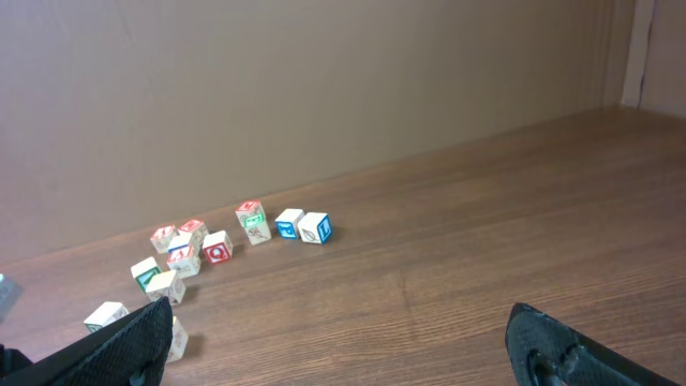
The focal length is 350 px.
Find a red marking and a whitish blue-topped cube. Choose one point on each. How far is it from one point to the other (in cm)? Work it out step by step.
Red marking: at (189, 226), depth ≈ 52.5 cm
Whitish blue-topped cube: at (292, 216), depth ≈ 48.2 cm
Offset in the image plane ≈ 16.3 cm
Depth offset = 52.5 − 48.2 = 4.3 cm
Total distance = √(offset in the image plane² + depth offset²) = √(16.3² + 4.3²) = 16.9 cm
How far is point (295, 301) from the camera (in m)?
0.371
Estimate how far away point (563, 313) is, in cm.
28.1
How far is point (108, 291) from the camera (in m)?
0.482
